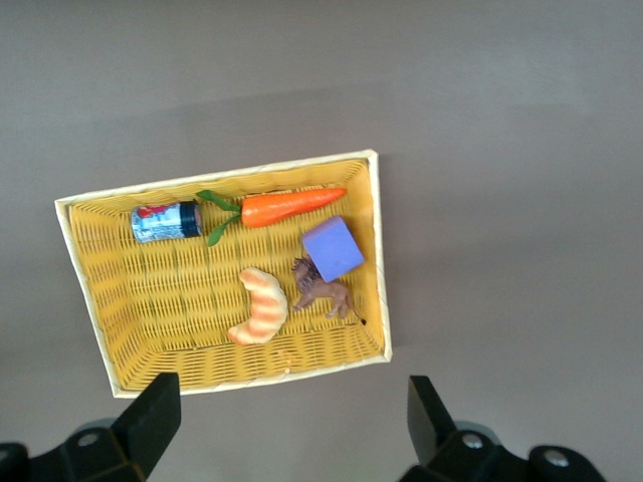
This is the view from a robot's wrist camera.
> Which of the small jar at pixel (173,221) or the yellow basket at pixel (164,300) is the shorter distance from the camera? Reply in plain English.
The small jar sits closer.
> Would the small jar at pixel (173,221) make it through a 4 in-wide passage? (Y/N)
Y.
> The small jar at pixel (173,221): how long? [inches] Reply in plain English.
Around 3.3 in long.
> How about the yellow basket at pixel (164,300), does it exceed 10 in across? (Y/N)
Y.
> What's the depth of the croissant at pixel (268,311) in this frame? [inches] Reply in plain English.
I'd say 21.2 in.
